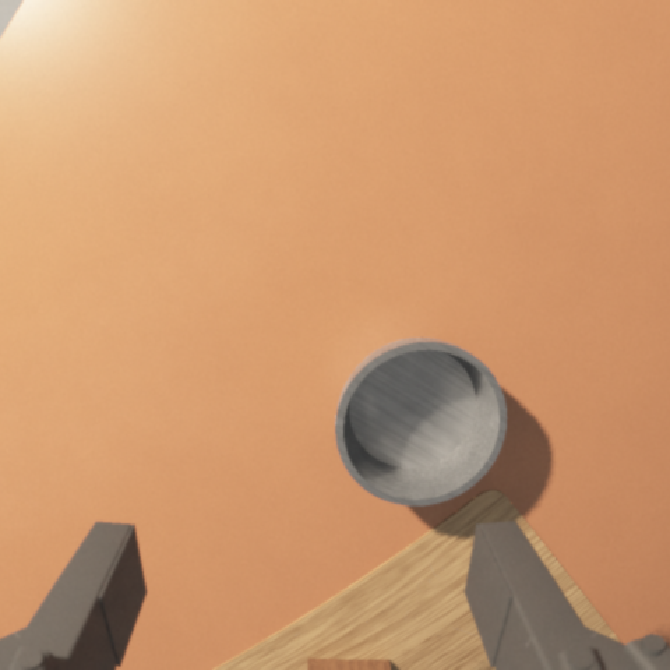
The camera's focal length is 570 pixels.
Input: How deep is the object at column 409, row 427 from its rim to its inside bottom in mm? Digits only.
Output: 24
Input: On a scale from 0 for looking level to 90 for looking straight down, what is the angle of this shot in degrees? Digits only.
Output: 79
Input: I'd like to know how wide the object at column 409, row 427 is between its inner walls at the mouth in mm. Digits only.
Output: 62
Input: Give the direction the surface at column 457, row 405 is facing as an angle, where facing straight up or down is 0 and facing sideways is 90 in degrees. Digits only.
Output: 0
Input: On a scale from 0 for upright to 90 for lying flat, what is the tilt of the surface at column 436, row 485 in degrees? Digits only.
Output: 6
